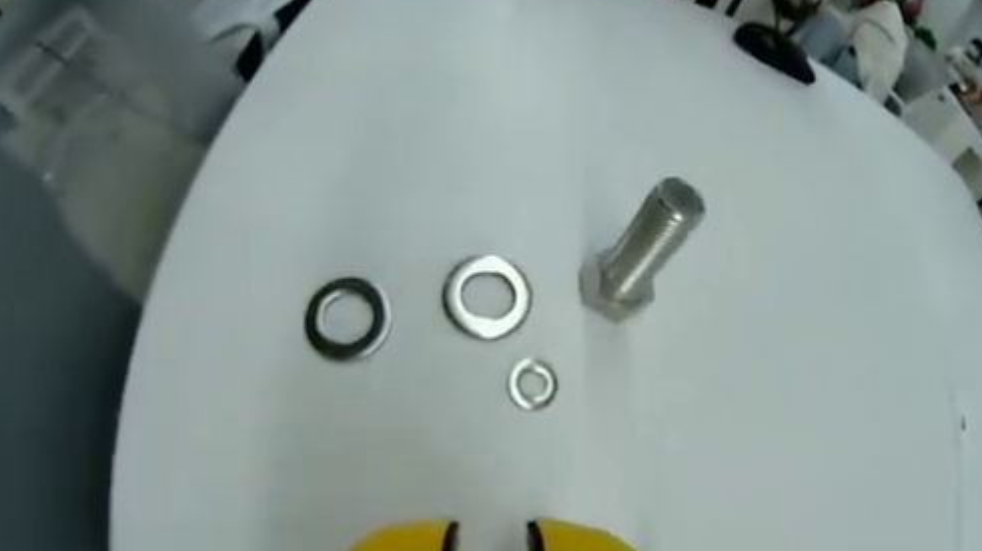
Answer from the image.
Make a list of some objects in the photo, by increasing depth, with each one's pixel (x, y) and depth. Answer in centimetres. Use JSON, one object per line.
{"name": "black rubber ring", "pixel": [325, 347], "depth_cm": 15.9}
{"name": "silver metal bolt", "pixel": [616, 283], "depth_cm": 15.9}
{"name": "silver metal washer", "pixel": [530, 365], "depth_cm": 16.4}
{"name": "silver metal washer", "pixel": [483, 329], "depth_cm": 16.7}
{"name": "black computer mouse", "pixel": [762, 43], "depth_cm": 28.4}

